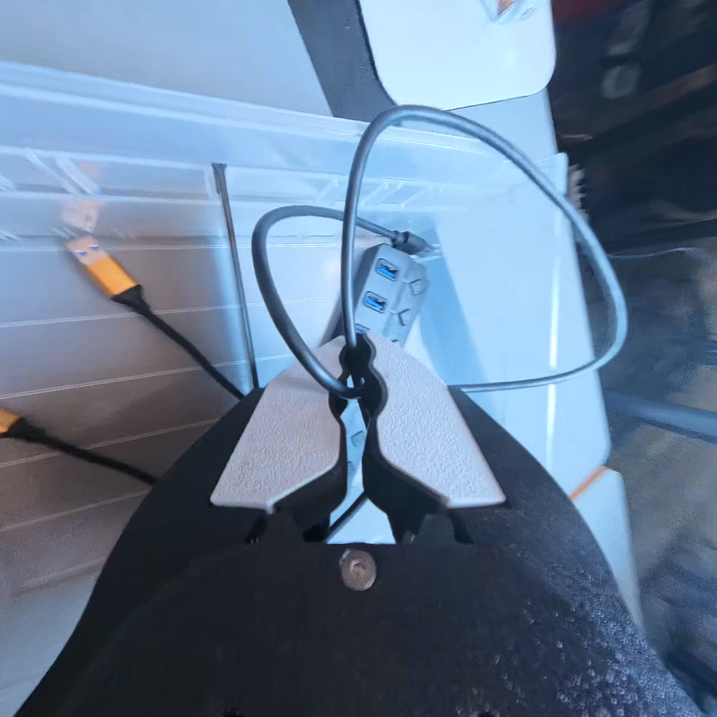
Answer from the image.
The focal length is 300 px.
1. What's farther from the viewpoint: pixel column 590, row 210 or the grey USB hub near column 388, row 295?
Pixel column 590, row 210 is farther.
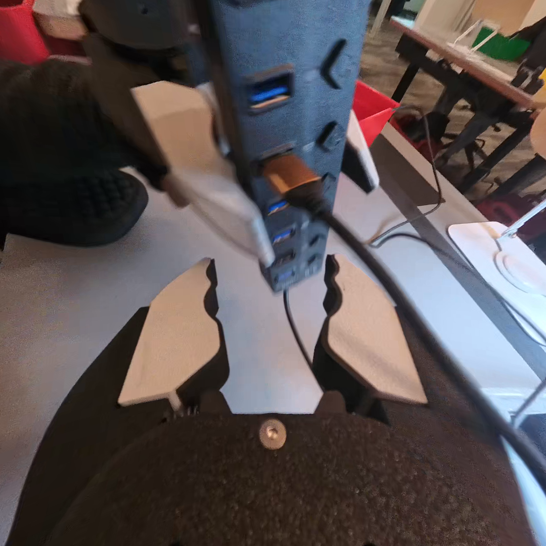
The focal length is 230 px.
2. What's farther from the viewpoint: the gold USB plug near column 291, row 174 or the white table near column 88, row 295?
The white table is farther.
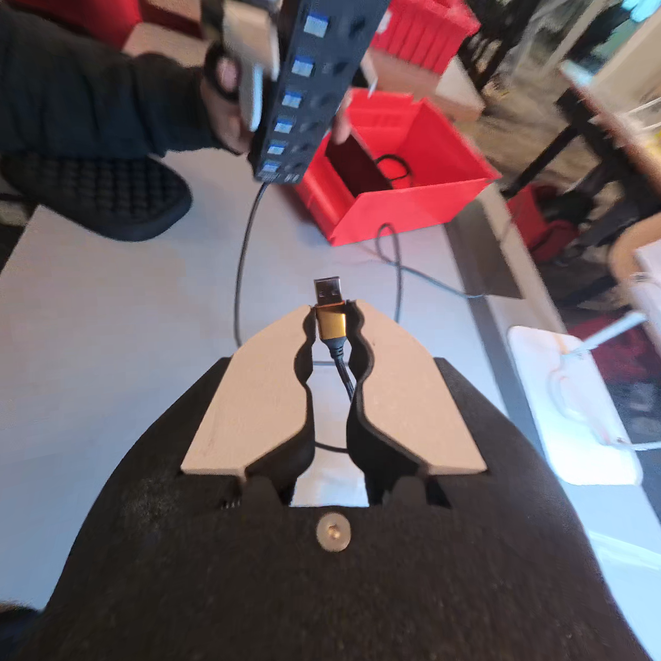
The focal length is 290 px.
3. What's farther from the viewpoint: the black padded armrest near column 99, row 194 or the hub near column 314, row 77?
The black padded armrest is farther.
